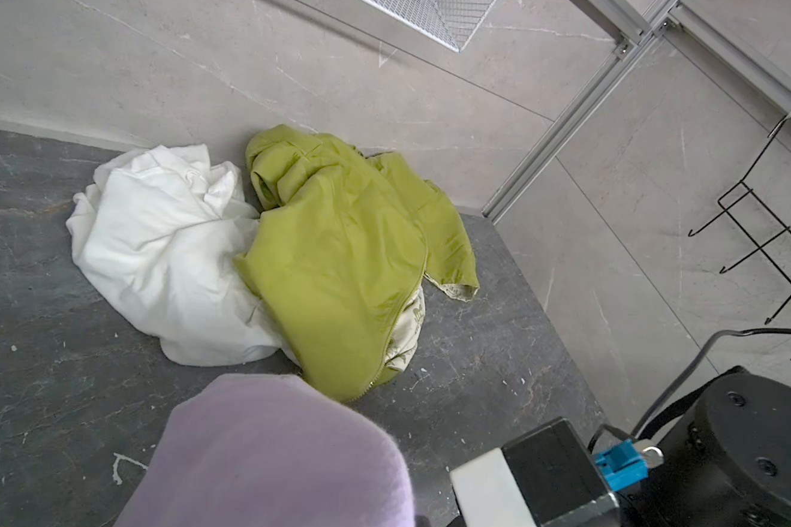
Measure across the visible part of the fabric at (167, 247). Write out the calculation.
True size ~ 23.6 cm
Edge pixels: (147, 151), (192, 364)
Size in the image = sqrt((192 - 147)**2 + (364 - 151)**2) = 218 px
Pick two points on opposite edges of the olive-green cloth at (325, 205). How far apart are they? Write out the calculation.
True size ~ 28.9 cm
Edge pixels: (276, 127), (396, 319)
Size in the image = sqrt((396 - 276)**2 + (319 - 127)**2) = 226 px
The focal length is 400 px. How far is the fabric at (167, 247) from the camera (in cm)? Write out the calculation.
Depth = focal length * true size / size in the image = 400 * 23.6 / 218 = 43.3 cm
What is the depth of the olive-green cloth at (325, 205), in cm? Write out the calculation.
Depth = focal length * true size / size in the image = 400 * 28.9 / 226 = 51.2 cm
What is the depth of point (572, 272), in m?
0.866
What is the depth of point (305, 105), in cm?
60.5
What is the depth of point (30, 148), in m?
0.452
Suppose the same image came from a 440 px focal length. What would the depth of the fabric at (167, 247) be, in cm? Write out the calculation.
Depth = focal length * true size / size in the image = 440 * 23.6 / 218 = 47.6 cm
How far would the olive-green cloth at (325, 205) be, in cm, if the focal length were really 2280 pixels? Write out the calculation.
Depth = focal length * true size / size in the image = 2280 * 28.9 / 226 = 291.6 cm
